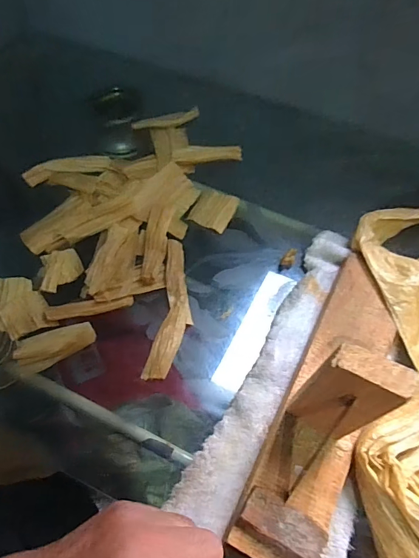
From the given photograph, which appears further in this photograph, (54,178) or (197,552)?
(54,178)

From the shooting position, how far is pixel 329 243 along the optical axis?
422 millimetres

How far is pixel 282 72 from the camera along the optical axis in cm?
51.5

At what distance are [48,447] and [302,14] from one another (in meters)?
0.62

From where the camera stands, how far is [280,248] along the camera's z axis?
43.1 cm

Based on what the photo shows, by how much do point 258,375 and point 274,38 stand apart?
370 mm

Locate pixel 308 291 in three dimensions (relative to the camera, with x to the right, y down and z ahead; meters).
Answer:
(0.086, 0.018, 0.398)

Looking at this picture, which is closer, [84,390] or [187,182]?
[187,182]

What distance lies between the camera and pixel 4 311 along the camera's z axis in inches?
13.52

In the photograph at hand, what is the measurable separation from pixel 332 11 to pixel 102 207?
0.973ft

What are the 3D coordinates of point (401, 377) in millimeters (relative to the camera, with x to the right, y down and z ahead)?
(101, 58, 235)

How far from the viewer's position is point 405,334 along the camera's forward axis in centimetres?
37.2

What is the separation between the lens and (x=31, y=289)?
1.187ft

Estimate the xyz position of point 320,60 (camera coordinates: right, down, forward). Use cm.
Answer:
(10.7, -22.4, 50.0)

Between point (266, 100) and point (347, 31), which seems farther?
point (266, 100)

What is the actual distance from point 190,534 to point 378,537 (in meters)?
0.15

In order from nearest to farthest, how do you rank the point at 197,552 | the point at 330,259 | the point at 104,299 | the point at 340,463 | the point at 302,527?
the point at 197,552 < the point at 302,527 < the point at 340,463 < the point at 104,299 < the point at 330,259

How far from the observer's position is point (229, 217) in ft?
1.46

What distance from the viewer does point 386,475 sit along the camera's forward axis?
0.28 m

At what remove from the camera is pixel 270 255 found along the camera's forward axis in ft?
1.39

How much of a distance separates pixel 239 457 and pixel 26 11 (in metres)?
0.61

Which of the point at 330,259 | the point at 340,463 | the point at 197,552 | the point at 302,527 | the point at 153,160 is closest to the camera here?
the point at 197,552

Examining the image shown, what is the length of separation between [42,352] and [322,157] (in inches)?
16.47
